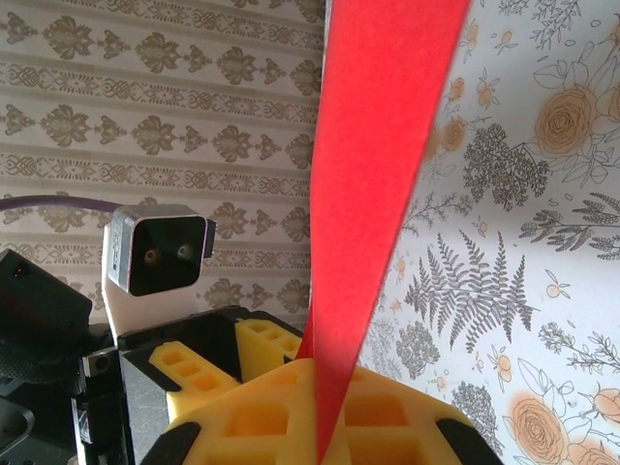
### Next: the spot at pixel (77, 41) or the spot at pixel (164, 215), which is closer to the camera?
That's the spot at pixel (164, 215).

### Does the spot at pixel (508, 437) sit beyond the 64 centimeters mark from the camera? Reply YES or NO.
NO

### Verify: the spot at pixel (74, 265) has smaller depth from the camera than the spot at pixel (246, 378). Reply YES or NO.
NO

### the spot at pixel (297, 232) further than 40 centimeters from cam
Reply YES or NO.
YES

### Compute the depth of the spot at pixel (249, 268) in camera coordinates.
It's roughly 72.1 centimeters from the lens.

